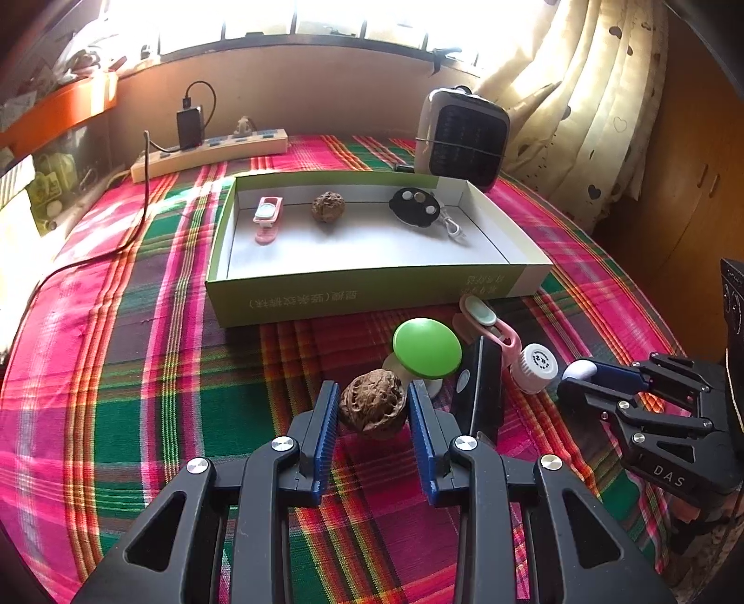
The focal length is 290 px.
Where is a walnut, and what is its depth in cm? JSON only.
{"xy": [372, 407], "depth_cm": 10.5}
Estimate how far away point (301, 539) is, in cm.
9.0
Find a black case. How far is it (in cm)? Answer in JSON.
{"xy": [479, 390], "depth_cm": 12.2}
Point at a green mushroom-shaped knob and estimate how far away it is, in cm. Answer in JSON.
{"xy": [427, 347], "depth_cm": 12.9}
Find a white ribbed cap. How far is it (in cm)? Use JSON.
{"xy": [537, 367], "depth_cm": 14.6}
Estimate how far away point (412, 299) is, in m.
0.177
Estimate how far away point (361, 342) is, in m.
0.163
